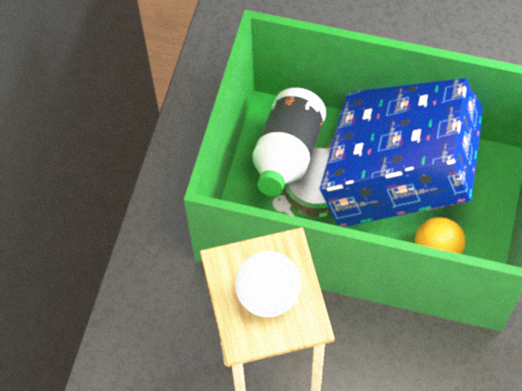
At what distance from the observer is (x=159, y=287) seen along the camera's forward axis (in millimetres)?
1411

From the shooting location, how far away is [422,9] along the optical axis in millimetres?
1584

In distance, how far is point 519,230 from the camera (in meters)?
1.346

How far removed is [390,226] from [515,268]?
0.779 ft

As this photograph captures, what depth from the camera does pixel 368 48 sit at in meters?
1.372

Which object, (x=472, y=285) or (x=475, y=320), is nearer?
(x=472, y=285)

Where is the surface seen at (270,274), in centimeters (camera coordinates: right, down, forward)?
(0.8, 7.0, 101.7)

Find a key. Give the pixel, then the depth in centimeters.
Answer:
[282,205], 145.0 centimeters

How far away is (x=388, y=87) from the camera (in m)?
1.435

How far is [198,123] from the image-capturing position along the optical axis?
1512mm

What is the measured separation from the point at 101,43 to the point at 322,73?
54.0cm

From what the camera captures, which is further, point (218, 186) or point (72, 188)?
point (72, 188)

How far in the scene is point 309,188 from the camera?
1.421 m

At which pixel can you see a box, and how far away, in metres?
(402, 151), 1.308 metres

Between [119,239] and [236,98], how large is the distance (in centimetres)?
22.9

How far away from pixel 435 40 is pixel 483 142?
168 mm

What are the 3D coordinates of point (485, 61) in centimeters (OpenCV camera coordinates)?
(26.1, -15.6, 134.5)

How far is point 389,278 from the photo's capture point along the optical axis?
4.343 ft

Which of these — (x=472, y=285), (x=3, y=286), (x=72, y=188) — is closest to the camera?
(x=472, y=285)
